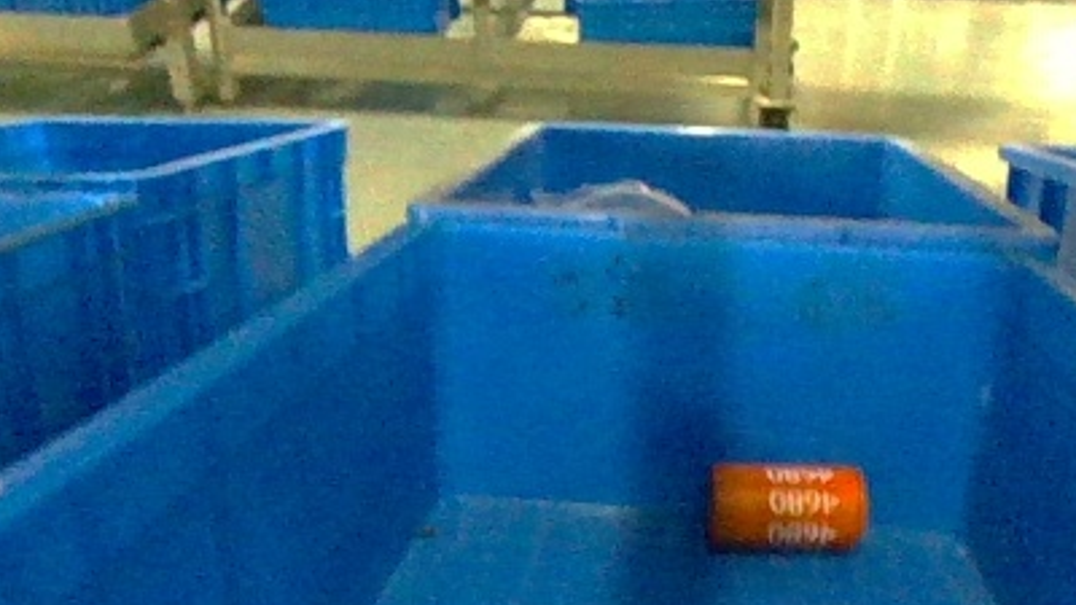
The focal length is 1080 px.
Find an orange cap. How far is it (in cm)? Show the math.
Pixel: (767, 506)
Edges: (712, 506), (868, 510)
Apparent span = sqrt((868 - 712)^2 + (510 - 506)^2) = 156 px
Physical span ≈ 7.9 cm
Depth = focal length * physical span / apparent span = 1080 * 7.9 / 156 = 54.7 cm
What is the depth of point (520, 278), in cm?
55.7
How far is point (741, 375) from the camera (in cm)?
56.4
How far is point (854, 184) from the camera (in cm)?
96.8
